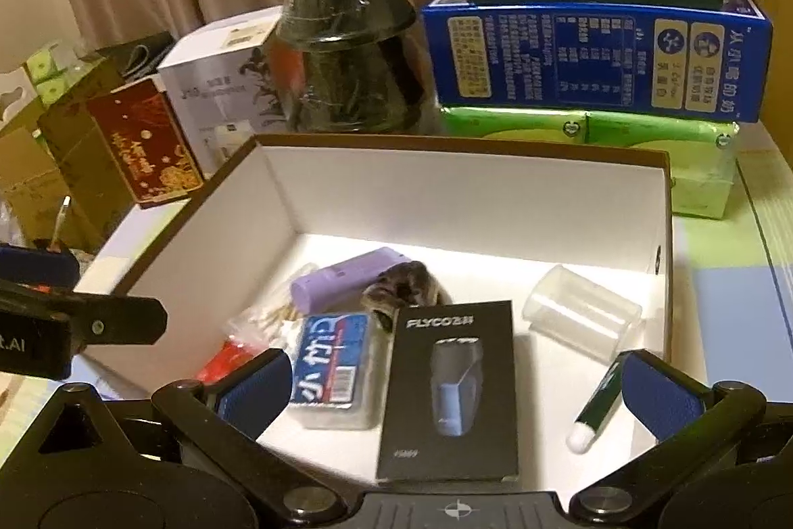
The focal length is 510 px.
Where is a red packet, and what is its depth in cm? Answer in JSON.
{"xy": [137, 120], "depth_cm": 46.9}
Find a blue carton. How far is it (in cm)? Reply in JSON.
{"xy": [595, 56], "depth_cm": 36.5}
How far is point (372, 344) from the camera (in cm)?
34.5
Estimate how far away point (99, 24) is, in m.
1.338
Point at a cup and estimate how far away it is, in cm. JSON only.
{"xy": [568, 309], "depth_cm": 34.2}
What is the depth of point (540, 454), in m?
0.289
